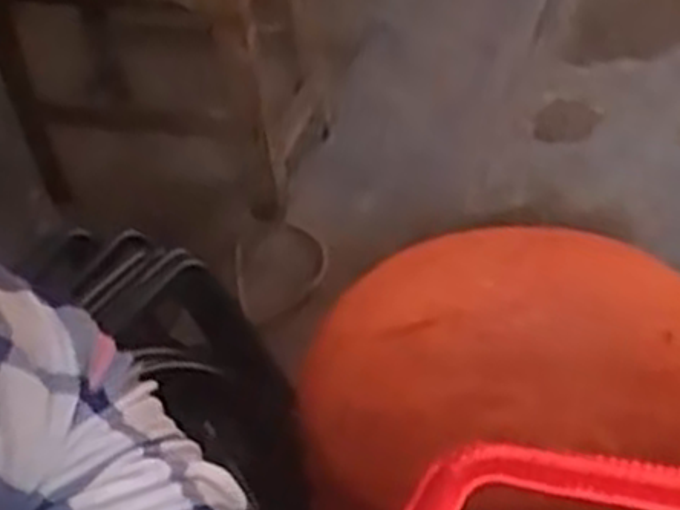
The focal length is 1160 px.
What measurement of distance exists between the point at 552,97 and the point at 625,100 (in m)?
0.098

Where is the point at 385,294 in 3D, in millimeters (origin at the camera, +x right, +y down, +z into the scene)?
(33, 29, 831)

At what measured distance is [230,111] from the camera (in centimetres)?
119.6

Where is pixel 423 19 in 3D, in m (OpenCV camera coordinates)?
(0.127, -0.359, 1.751)

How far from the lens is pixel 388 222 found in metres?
1.295

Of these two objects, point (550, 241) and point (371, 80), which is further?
point (371, 80)

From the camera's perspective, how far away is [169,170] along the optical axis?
129.7 cm

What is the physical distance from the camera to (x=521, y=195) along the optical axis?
1279mm

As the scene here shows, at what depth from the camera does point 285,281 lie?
1.255 metres

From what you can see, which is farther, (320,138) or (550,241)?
(320,138)

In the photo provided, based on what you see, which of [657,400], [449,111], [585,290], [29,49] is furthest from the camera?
[449,111]

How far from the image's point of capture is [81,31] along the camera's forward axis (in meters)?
1.329

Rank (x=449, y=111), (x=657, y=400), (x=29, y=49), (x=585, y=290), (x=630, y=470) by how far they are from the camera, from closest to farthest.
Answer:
(x=630, y=470) < (x=657, y=400) < (x=585, y=290) < (x=29, y=49) < (x=449, y=111)

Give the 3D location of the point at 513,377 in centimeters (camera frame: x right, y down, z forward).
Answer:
(11.6, 8.2, 76.5)

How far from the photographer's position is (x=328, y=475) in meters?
0.753

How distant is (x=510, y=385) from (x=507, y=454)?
285 mm

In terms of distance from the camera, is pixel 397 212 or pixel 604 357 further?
pixel 397 212

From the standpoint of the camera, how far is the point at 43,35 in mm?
1284

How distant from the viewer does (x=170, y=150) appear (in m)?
1.276

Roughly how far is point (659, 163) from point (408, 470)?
77.3cm

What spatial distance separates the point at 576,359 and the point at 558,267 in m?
0.083

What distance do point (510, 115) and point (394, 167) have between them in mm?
232

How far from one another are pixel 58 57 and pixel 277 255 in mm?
346
